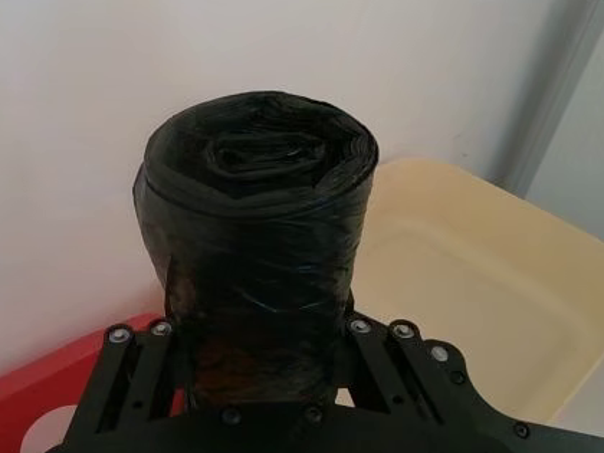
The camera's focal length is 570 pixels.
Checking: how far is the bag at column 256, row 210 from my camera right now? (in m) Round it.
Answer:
0.11 m.
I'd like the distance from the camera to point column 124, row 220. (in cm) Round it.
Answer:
35 cm.
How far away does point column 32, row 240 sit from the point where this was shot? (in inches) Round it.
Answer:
12 in.
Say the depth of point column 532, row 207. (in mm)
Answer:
586 mm.
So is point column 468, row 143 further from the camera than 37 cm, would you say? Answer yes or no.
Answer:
Yes.
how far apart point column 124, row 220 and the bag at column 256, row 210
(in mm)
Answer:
264 mm.
